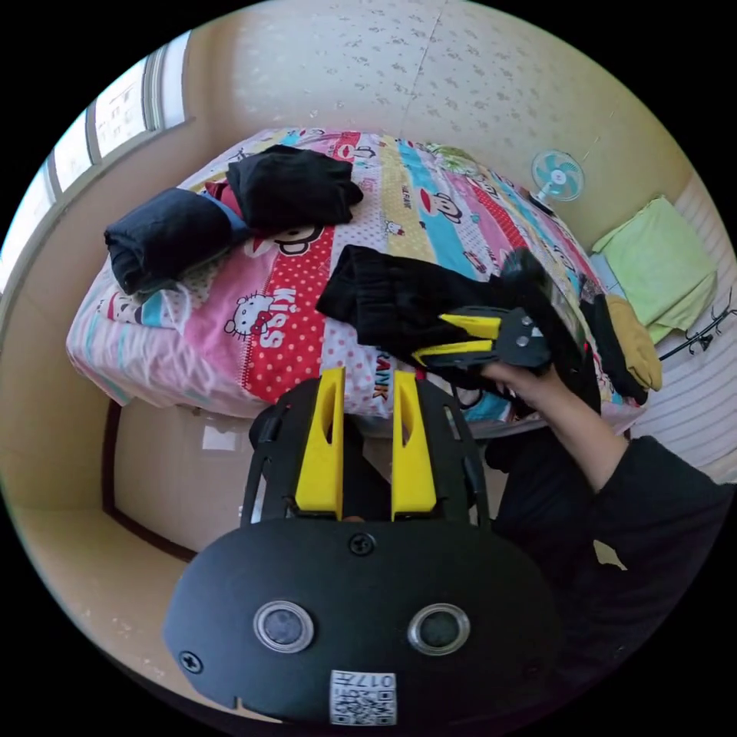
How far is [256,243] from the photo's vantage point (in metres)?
0.344

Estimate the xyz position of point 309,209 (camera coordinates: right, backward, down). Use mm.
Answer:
(-130, -345, -334)

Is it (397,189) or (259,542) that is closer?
(259,542)

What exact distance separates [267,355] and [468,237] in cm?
54.5

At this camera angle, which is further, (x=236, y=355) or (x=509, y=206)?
(x=509, y=206)

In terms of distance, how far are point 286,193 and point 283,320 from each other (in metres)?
0.286

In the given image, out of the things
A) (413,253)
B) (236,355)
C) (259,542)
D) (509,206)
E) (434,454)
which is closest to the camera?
(259,542)

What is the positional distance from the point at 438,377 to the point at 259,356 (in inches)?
10.09

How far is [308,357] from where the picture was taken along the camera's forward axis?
0.923ft

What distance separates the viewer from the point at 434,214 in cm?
46.6

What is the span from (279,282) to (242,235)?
176 millimetres

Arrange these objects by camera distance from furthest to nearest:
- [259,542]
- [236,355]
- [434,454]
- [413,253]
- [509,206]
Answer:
[509,206], [413,253], [236,355], [434,454], [259,542]

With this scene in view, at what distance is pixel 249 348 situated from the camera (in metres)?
0.276

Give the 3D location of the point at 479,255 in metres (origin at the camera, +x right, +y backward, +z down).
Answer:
(0.259, -0.443, -0.295)

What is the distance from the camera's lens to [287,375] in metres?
0.276

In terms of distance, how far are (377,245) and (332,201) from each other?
0.144 metres

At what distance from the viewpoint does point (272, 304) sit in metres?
0.299

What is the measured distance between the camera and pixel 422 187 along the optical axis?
51.5cm

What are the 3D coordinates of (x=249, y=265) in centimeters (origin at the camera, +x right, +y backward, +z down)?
(-22.7, -32.5, -20.2)

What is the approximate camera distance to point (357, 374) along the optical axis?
291mm

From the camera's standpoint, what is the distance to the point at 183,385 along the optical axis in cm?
28.1

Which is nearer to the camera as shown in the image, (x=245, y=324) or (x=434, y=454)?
(x=434, y=454)

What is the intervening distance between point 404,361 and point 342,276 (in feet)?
0.479
